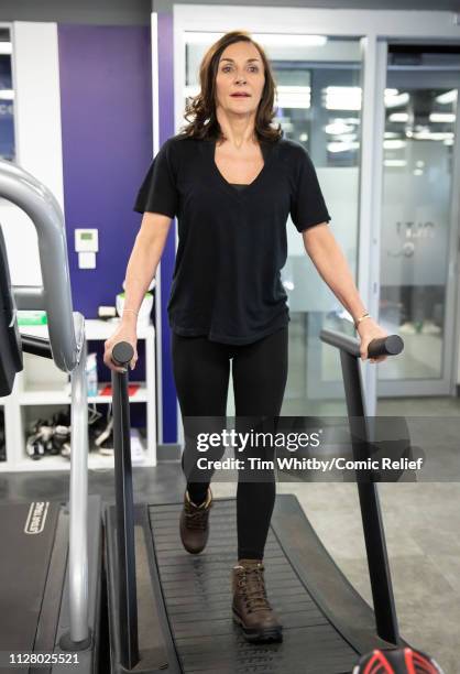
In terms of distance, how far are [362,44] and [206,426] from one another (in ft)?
9.78

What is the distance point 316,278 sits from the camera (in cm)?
459

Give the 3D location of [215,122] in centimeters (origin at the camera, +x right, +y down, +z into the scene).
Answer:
(-4, -64, 222)

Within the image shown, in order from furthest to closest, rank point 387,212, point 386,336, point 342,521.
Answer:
point 387,212 → point 342,521 → point 386,336

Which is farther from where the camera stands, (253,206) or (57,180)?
(57,180)

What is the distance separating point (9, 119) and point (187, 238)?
9.10 feet

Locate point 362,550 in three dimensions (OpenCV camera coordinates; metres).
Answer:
(0.58, 0.93, 3.23)

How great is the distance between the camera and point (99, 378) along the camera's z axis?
468 centimetres

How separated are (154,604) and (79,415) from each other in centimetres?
78

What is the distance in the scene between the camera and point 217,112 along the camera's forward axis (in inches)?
86.7

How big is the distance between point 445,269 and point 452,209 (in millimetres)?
455

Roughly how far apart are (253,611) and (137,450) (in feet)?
7.47

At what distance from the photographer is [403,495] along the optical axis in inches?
154

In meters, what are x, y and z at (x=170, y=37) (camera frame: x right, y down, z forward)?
(-0.33, -1.63, 4.04)

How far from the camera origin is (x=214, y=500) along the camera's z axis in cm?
330

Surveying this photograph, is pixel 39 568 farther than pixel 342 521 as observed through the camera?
No

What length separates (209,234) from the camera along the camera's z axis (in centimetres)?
212

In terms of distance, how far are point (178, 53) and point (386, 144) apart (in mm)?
2095

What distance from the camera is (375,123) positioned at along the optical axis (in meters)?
4.44

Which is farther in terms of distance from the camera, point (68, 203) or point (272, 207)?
point (68, 203)

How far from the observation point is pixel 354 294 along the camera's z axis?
87.3 inches

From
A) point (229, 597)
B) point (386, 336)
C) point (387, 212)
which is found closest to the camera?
point (386, 336)

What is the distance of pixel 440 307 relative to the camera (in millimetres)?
5797
